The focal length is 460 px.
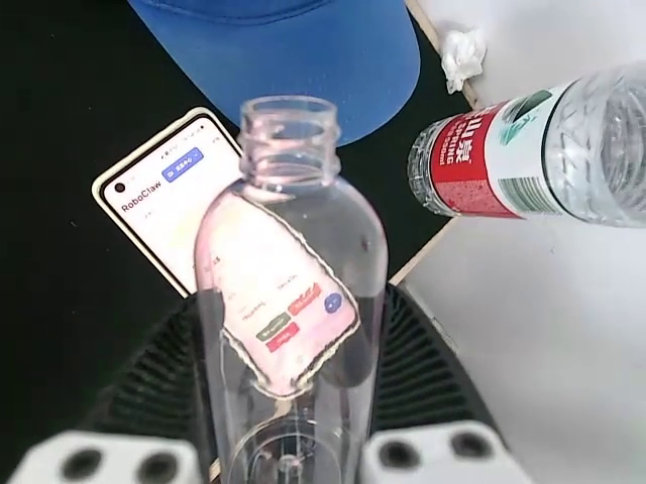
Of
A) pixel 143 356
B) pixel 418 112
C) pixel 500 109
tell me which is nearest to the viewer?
pixel 143 356

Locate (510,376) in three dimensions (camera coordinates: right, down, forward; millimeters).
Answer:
(176, 127, 419)

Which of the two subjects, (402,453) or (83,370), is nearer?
(402,453)

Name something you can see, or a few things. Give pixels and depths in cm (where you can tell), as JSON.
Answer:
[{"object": "blue cap", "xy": [293, 50], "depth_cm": 24.8}, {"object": "red-labelled water bottle", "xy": [535, 141]}, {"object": "phone", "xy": [167, 180], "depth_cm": 24.6}, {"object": "clear bottle", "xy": [289, 271]}]

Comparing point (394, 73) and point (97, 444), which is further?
point (394, 73)

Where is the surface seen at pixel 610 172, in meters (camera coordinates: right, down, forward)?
(0.108, -0.024, 0.169)

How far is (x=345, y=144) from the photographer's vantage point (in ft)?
0.921

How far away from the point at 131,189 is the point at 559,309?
12.87 inches

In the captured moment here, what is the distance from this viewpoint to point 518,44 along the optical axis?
0.277m

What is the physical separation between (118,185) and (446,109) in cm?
20.7

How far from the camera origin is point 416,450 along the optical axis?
78mm

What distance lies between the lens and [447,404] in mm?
88

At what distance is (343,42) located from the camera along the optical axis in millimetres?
253

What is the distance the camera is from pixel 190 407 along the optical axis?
93 millimetres

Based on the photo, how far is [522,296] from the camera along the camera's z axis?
1.232 ft

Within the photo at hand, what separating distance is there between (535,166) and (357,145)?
0.116 m

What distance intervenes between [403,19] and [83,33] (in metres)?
0.172

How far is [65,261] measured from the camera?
23.7 cm
